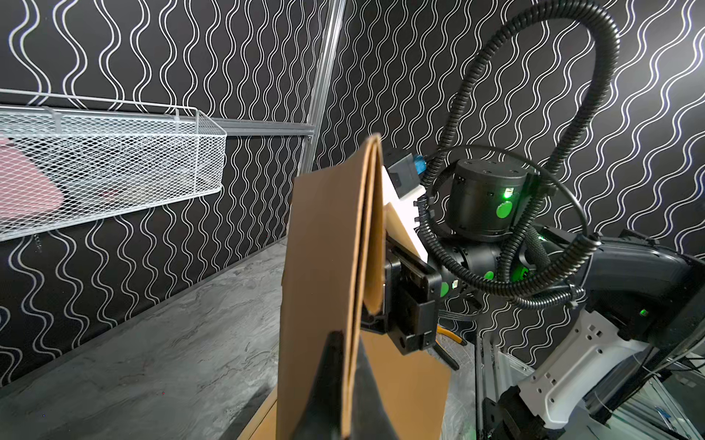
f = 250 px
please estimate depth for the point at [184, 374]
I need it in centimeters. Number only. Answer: 46.1
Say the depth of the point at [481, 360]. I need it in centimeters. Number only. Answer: 68.5
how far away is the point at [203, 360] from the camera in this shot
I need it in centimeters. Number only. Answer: 49.2
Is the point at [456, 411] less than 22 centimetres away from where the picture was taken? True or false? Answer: false
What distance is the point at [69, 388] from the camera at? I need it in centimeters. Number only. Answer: 39.8
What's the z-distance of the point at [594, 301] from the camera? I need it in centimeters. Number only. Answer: 39.6
